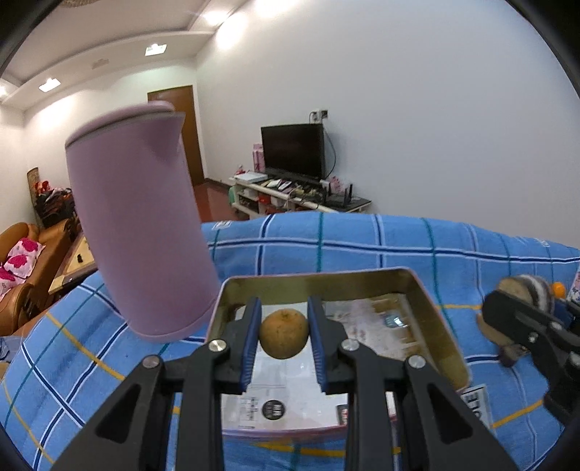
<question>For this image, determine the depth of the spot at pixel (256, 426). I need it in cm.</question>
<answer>about 13.1 cm</answer>
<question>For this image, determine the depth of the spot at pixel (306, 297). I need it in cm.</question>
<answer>about 24.1 cm</answer>
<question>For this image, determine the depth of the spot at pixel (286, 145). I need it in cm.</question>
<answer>about 177.7 cm</answer>
